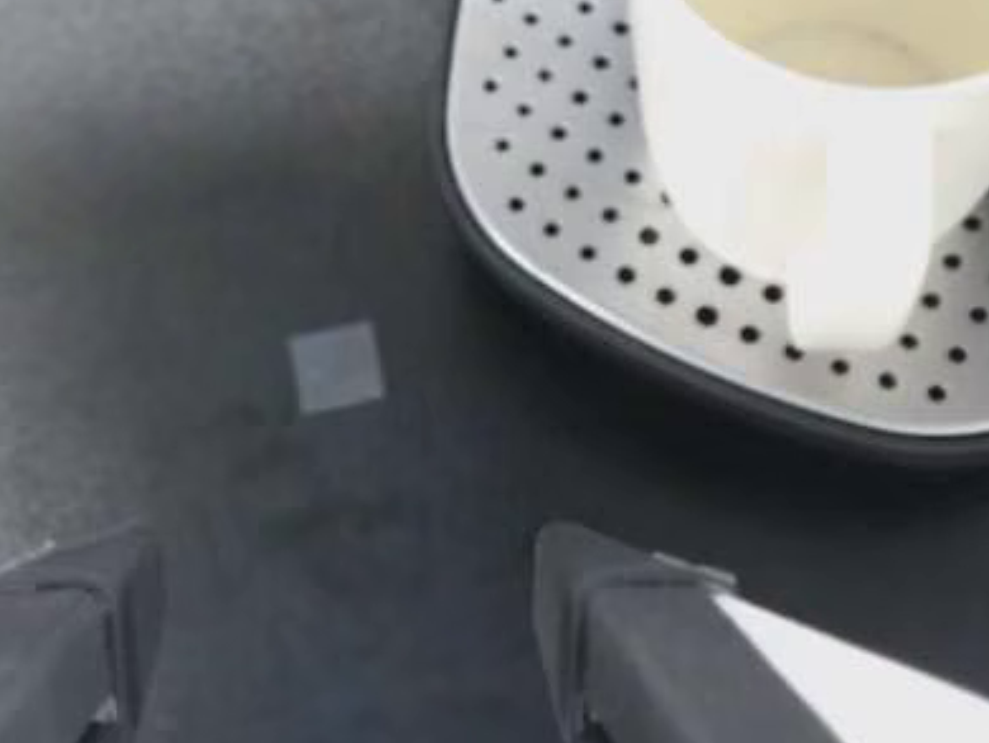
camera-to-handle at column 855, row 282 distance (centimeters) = 25
